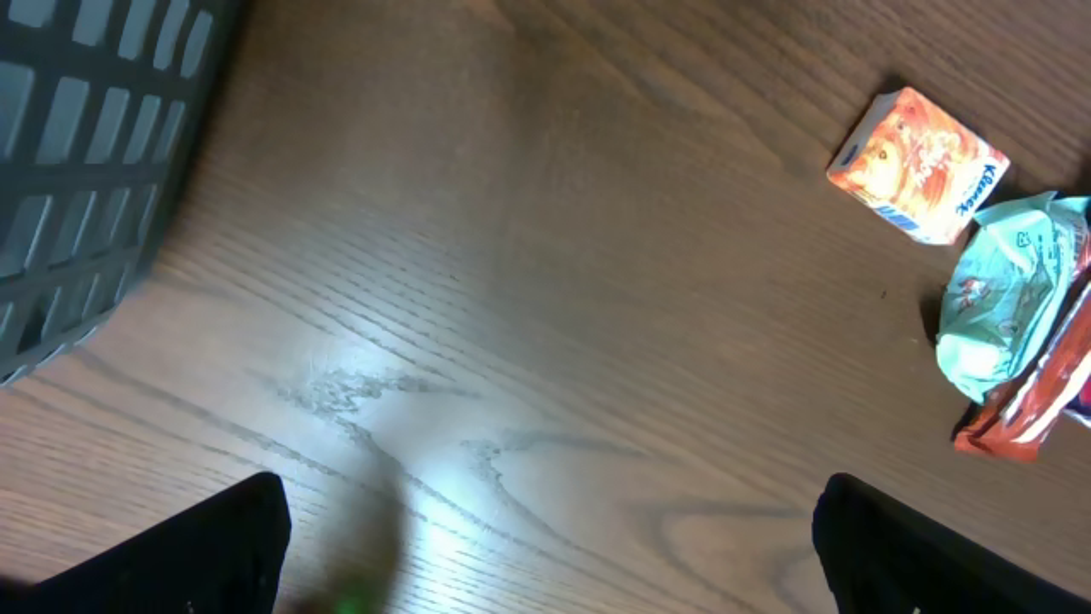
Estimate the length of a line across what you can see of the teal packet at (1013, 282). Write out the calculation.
Actual size ≈ 12.2 cm
Opposite edges: (968, 395), (1049, 193)
Size in pixels = √((1049 - 968)² + (395 - 193)²) = 218 px
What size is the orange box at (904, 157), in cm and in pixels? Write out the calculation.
Actual size ≈ 7.4 cm
Opposite edges: (858, 125), (976, 207)
Size in pixels = √((976 - 858)² + (207 - 125)²) = 144 px
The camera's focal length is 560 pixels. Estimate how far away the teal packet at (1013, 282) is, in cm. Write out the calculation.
Distance from the camera = focal length × actual size / size in pixels = 560 × 12.2 / 218 = 31.3 cm
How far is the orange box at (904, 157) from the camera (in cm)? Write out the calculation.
Distance from the camera = focal length × actual size / size in pixels = 560 × 7.4 / 144 = 28.8 cm
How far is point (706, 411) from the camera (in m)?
0.334
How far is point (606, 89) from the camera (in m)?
0.288
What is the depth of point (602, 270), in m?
0.309
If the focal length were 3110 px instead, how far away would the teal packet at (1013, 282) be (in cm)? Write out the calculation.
Distance from the camera = focal length × actual size / size in pixels = 3110 × 12.2 / 218 = 174.0 cm
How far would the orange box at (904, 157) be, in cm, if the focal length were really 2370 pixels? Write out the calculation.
Distance from the camera = focal length × actual size / size in pixels = 2370 × 7.4 / 144 = 121.8 cm
